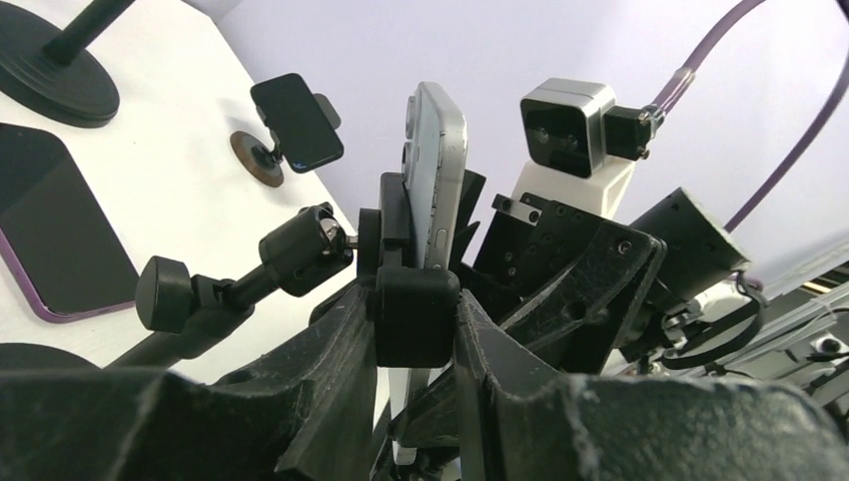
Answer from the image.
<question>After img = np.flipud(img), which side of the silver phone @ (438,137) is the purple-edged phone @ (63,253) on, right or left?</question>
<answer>Left</answer>
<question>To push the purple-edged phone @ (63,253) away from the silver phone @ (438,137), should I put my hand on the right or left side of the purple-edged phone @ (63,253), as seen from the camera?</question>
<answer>Right</answer>
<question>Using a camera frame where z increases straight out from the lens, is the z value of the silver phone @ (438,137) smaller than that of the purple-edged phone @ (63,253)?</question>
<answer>Yes</answer>
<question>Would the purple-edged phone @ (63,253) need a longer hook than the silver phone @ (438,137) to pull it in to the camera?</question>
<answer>Yes</answer>
